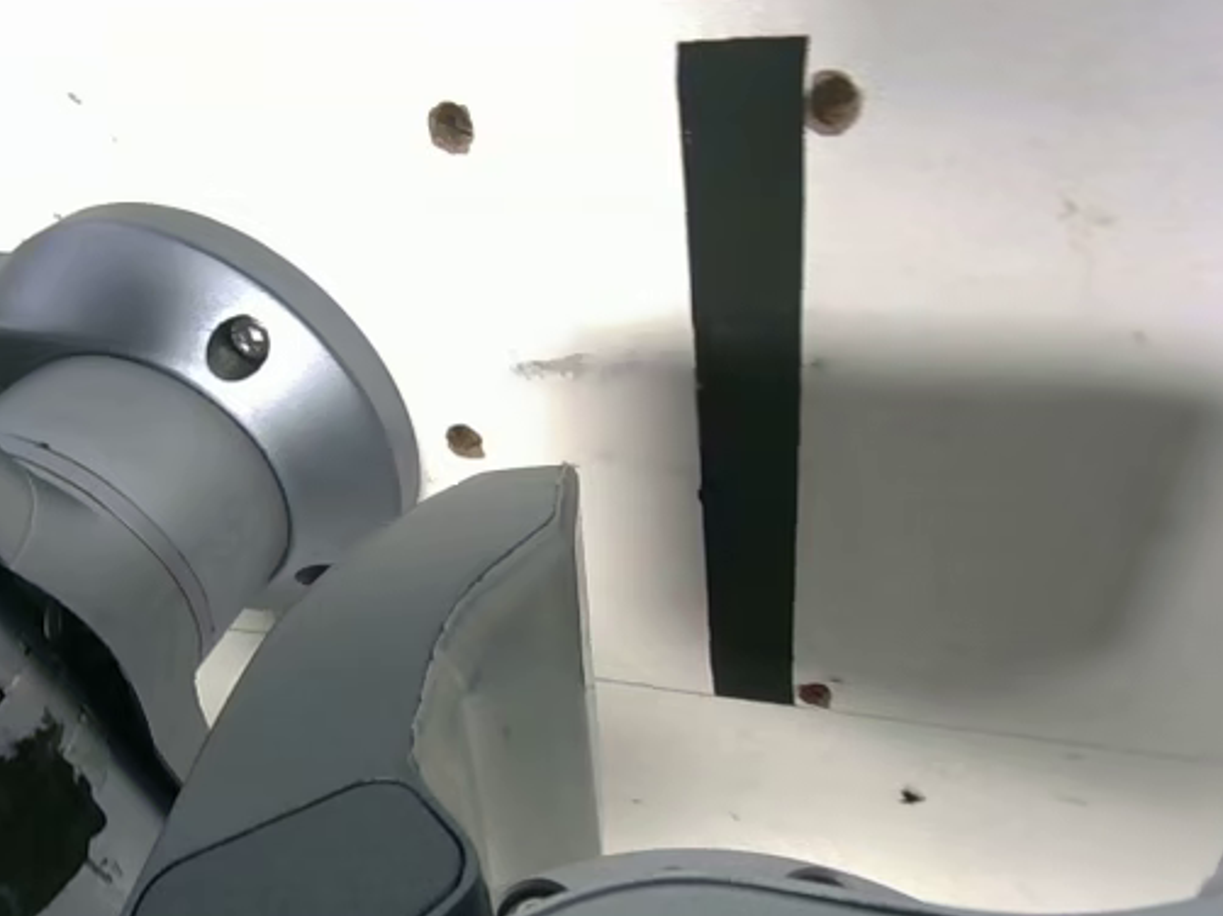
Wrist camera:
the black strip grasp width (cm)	2.0
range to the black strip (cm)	18.0
